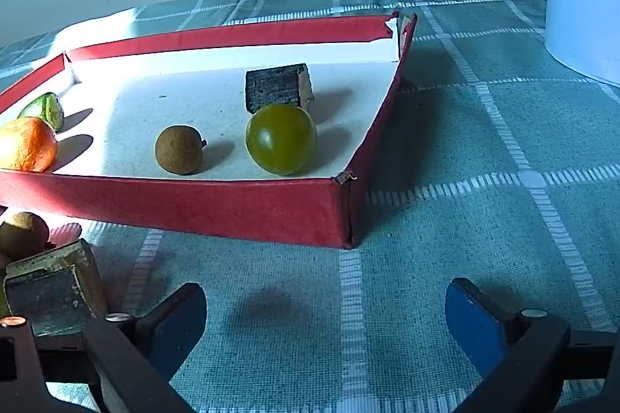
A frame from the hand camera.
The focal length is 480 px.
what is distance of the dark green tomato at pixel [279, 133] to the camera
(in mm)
The depth is 221mm.
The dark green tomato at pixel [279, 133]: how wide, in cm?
Just about 3.4cm.
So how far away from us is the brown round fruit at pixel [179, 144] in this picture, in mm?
Roughly 239mm.
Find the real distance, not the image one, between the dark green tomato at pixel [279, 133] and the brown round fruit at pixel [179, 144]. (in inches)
Somewhere around 2.2in.
